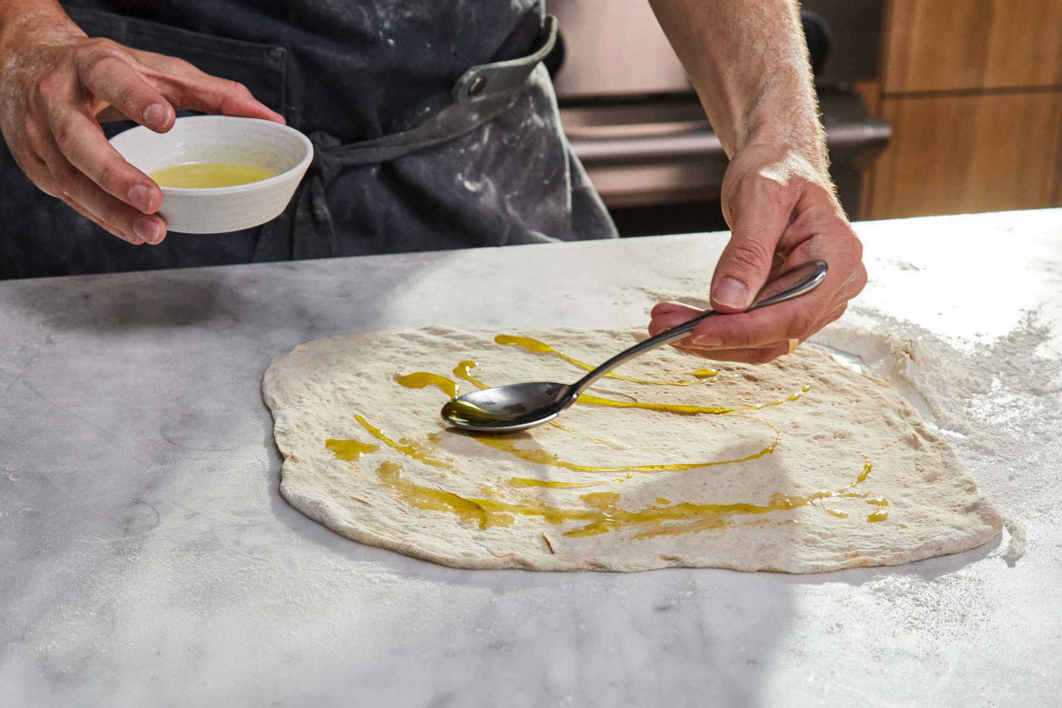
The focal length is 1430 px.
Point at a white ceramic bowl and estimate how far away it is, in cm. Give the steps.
Location: (221, 147)
Edges: (110, 144), (304, 173)
Size in the image = sqrt((304 - 110)^2 + (173 - 144)^2) = 196 px
Actual size ≈ 10.5 cm
Distance from the camera = focal length * actual size / size in the image = 1430 * 10.5 / 196 = 76.6 cm
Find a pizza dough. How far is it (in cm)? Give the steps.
Location: (614, 459)
Edges: (279, 428), (996, 513)
Size in the image = sqrt((996 - 279)^2 + (513 - 428)^2) = 722 px
Actual size ≈ 34.5 cm
Distance from the camera = focal length * actual size / size in the image = 1430 * 34.5 / 722 = 68.3 cm
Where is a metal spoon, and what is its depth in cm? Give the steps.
Location: (560, 397)
Edges: (454, 426), (824, 270)
Size in the image = sqrt((824 - 454)^2 + (426 - 270)^2) = 402 px
Actual size ≈ 19.9 cm
Distance from the camera = focal length * actual size / size in the image = 1430 * 19.9 / 402 = 70.8 cm
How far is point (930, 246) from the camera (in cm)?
89.7
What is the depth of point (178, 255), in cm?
90.3
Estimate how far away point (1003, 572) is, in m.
0.627
